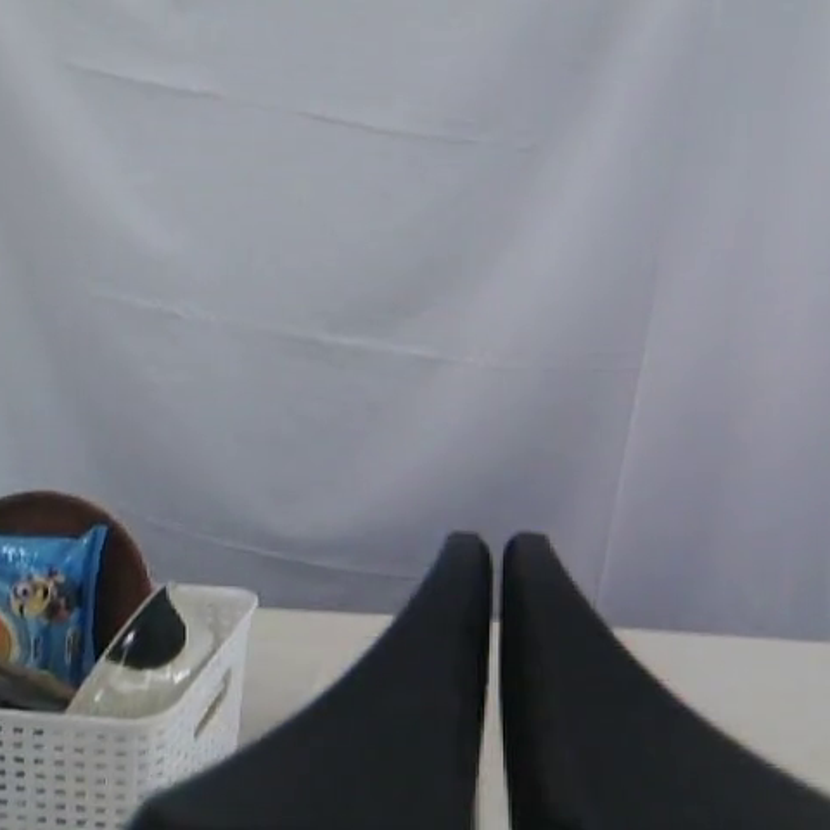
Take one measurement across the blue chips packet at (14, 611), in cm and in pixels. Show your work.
Real size ≈ 7.2 cm
Endpoints: (14, 536), (14, 663)
Size in pixels = 663 - 536 = 127 px
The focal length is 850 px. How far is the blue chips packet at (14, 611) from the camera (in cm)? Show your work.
Depth = focal length × real size / size in pixels = 850 × 7.2 / 127 = 48.2 cm
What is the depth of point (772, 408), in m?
0.968
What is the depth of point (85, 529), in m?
0.521
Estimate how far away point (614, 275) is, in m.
0.951
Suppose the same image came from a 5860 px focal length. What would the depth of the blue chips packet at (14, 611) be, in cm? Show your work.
Depth = focal length × real size / size in pixels = 5860 × 7.2 / 127 = 332.2 cm
